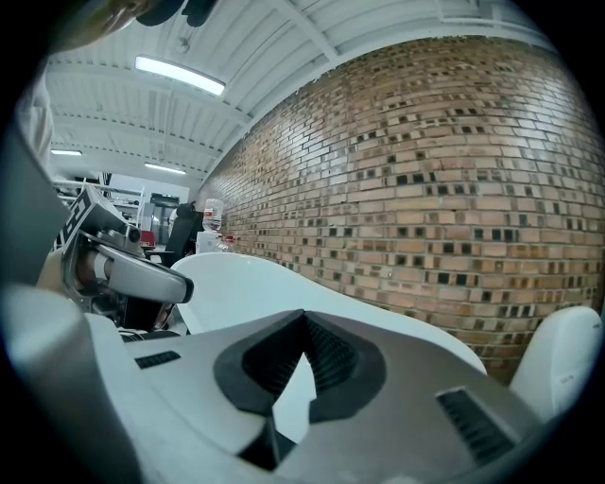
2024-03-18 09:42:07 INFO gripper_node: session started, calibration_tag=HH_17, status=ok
I want the depth gap: how far behind the surface at (x=330, y=178) is the surface at (x=236, y=153) (mm)? Answer: about 1165 mm
How far from the camera would you say the point @ (x=283, y=284) is (mm)? Answer: about 867 mm
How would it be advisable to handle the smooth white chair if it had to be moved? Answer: Grip its edge firmly and lift gently
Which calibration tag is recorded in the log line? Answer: The recorded calibration tag is HH_17.
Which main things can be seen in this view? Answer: Gripper jaws, brick wall, white chair, ceiling, lights
Quick sanity check: the surface at (x=187, y=233) more than 500 mm out from the camera? Answer: yes
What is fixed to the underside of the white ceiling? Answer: Lit strip lights
Note to self: check how much farther the surface at (x=275, y=195) is from the camera than the surface at (x=361, y=299). Use mm. Answer: about 507 mm
